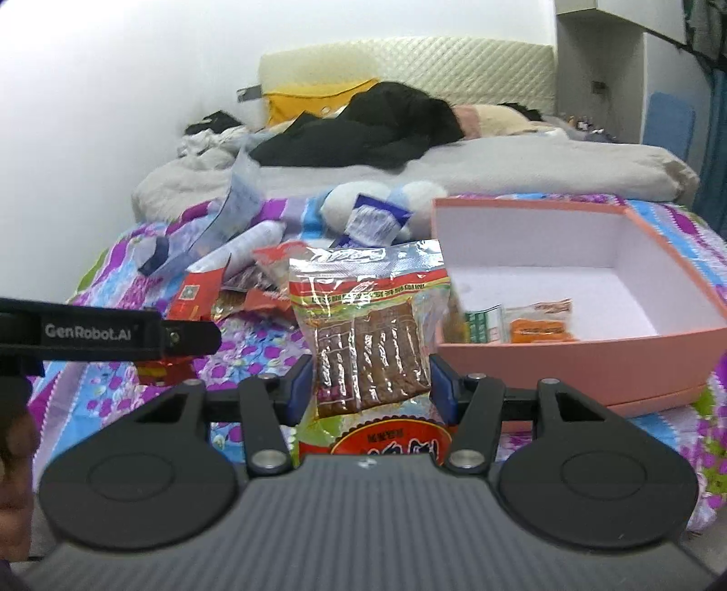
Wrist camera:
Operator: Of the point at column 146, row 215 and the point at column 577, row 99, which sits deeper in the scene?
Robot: the point at column 577, row 99
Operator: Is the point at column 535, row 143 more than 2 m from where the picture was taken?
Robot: no
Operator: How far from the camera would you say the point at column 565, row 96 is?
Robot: approximately 1.658 m
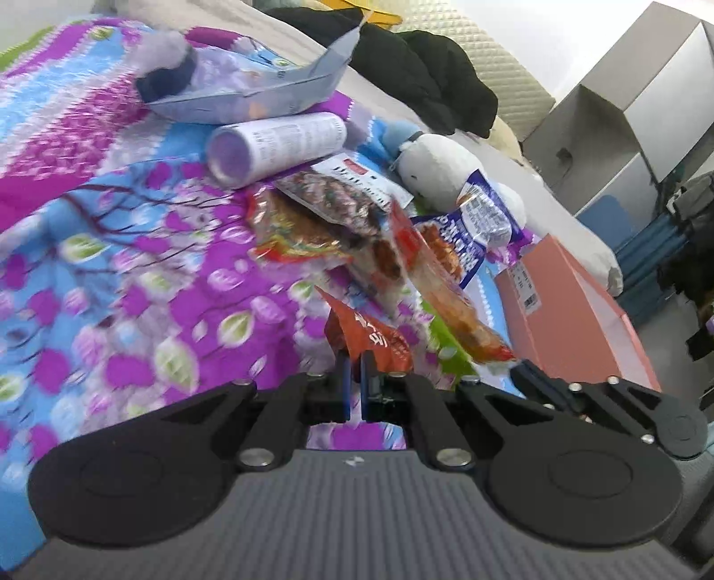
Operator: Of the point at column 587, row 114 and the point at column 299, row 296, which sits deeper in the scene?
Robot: the point at column 587, row 114
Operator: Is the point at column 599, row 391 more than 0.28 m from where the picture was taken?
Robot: no
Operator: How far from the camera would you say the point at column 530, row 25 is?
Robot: approximately 1.371 m
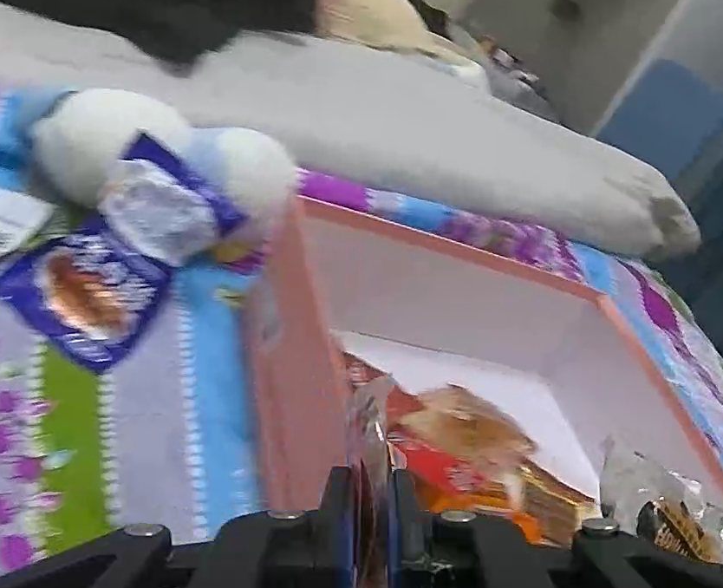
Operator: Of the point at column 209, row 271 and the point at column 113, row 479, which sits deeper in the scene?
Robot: the point at column 209, row 271
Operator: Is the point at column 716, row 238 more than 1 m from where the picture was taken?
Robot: yes
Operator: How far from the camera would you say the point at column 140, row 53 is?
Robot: approximately 0.734 m
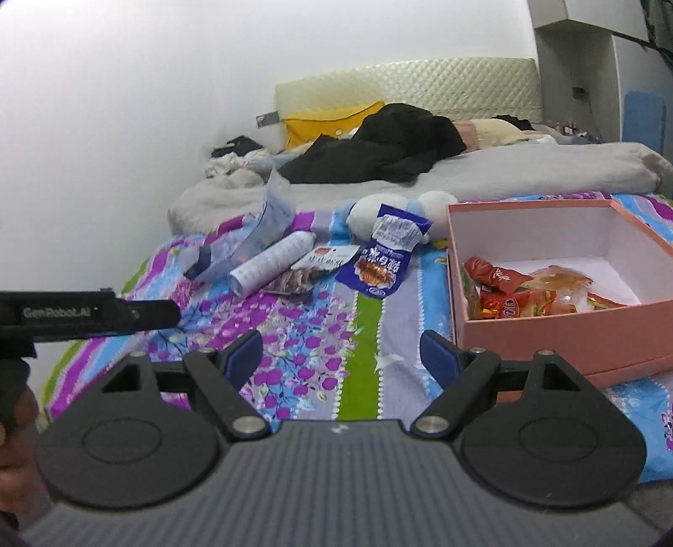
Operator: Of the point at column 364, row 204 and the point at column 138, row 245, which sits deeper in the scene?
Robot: the point at column 138, row 245
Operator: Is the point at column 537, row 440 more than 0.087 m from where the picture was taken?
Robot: no
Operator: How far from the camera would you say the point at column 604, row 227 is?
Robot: approximately 0.425 m
